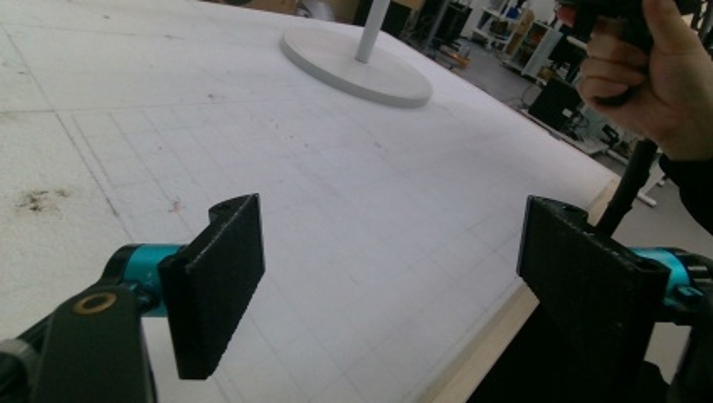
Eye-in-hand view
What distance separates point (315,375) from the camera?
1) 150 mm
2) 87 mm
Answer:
1) 150 mm
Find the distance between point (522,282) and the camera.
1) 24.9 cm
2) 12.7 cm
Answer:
1) 24.9 cm
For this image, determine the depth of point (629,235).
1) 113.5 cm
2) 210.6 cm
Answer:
2) 210.6 cm
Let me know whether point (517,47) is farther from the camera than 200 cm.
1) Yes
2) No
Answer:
1) Yes
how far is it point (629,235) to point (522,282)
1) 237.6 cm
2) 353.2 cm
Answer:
1) 237.6 cm
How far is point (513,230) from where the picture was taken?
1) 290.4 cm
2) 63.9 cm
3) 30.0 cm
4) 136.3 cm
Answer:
3) 30.0 cm
